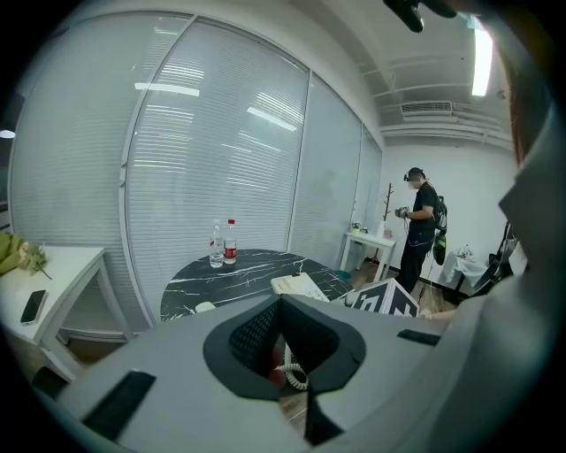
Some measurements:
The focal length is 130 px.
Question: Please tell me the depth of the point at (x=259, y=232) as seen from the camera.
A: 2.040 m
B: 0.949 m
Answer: B

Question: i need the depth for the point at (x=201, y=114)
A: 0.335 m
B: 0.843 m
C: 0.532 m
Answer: C

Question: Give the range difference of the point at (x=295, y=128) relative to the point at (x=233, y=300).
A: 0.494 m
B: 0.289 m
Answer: A

